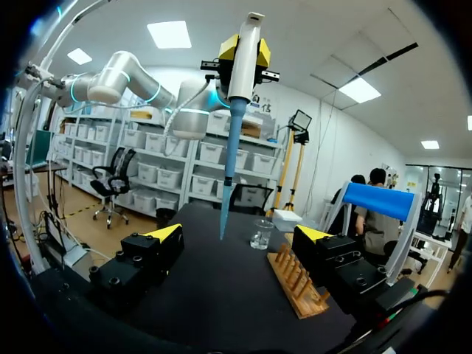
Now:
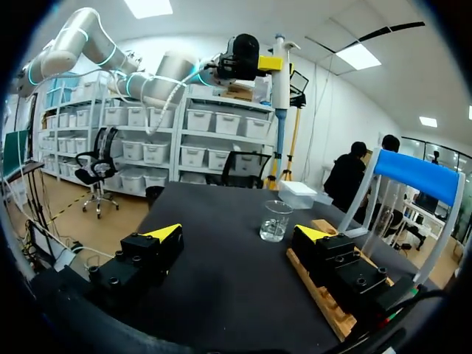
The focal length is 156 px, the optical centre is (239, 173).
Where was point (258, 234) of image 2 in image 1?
[249, 244]
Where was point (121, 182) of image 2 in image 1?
[133, 200]
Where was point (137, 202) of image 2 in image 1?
[147, 220]
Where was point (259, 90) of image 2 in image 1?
[267, 127]
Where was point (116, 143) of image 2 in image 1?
[133, 164]
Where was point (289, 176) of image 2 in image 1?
[291, 209]
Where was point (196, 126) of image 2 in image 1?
[208, 158]
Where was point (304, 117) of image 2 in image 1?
[307, 153]
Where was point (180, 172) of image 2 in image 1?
[190, 198]
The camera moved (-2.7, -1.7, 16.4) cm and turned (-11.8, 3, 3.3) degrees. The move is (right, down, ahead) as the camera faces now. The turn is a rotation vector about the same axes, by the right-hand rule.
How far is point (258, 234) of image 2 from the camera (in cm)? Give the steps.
Match in image 1: (249, 244)
Lens distortion: too large to triangulate
Depth ≈ 35.1 cm
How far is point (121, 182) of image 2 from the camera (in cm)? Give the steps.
Match in image 1: (133, 200)
Lens distortion: too large to triangulate
Depth ≈ 167.0 cm
